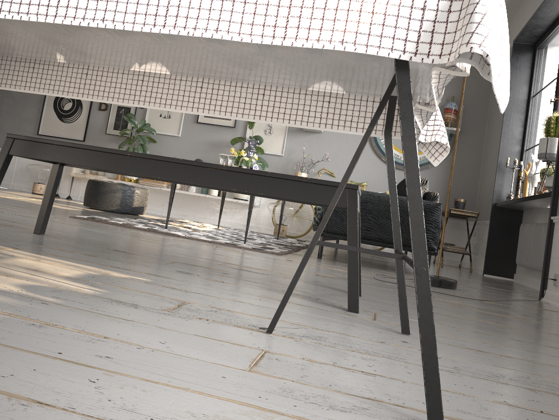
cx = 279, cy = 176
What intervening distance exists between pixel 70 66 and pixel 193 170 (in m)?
0.62

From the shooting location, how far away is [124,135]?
7.16 m

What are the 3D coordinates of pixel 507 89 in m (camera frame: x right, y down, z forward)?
(0.38, -0.15, 0.81)

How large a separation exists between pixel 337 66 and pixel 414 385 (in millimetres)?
841

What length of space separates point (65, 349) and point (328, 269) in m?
2.33

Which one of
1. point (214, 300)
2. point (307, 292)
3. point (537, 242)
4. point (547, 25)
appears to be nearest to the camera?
point (214, 300)

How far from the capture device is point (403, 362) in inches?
45.9

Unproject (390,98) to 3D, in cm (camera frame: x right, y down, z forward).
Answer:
(36, -25, 157)

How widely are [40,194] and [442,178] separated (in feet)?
18.6

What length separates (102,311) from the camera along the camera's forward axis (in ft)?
3.87

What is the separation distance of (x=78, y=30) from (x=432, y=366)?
1.29 meters

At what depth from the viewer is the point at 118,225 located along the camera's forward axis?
12.4 ft

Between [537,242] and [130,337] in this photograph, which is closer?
[130,337]

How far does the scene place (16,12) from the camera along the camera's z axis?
977 millimetres

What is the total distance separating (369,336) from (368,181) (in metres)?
5.17

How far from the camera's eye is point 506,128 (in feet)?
17.3

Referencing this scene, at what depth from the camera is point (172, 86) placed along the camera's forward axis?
70.1 inches

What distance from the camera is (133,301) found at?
1.35m

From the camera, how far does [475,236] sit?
5.95 meters

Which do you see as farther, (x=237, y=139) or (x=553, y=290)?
(x=237, y=139)

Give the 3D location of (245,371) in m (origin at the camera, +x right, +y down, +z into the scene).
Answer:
(-0.07, 0.37, 0.92)

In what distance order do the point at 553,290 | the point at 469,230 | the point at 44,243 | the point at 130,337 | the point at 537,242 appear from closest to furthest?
the point at 130,337 → the point at 44,243 → the point at 553,290 → the point at 537,242 → the point at 469,230

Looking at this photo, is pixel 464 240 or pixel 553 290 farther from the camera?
pixel 464 240
